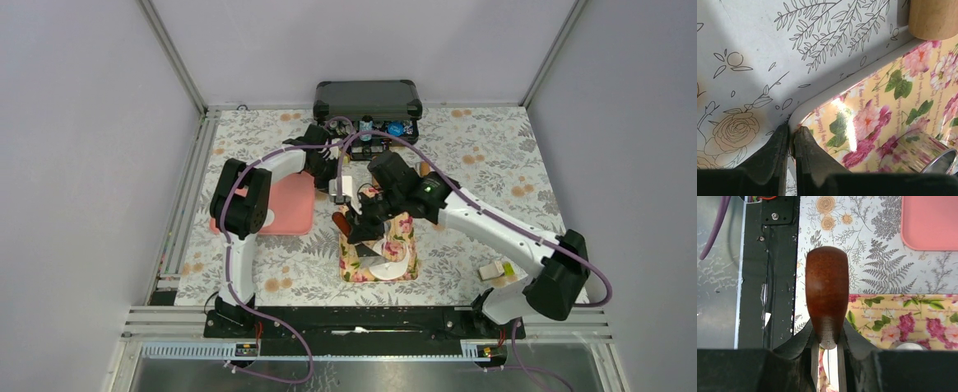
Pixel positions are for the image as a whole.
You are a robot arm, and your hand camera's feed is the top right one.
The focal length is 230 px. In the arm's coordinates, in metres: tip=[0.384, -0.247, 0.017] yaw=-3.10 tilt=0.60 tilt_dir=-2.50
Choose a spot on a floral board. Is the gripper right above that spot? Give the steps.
Floral board: at (891, 94)
Going straight down, the gripper lands at: (790, 127)
Error right in the image ≈ 0.085 m
Error up in the image ≈ 0.004 m
Image right, in the arm's axes = (cos(yaw), sin(yaw)) = (cos(-3.10), sin(-3.10)) = (-0.999, -0.042)
Image up, in the arm's axes = (-sin(yaw), cos(yaw)) = (0.042, -0.999)
Move = error right × image right + error up × image up = 0.085 × (-0.999, -0.042) + 0.004 × (0.042, -0.999) = (-0.085, -0.008) m
Goal = tip + move = (0.384, -0.247) + (-0.085, -0.008) = (0.299, -0.255) m
Length of the move = √((-0.085)² + (-0.008)²) = 0.085 m
Lined up (within 0.02 m)? 0.085 ≥ 0.02, so no
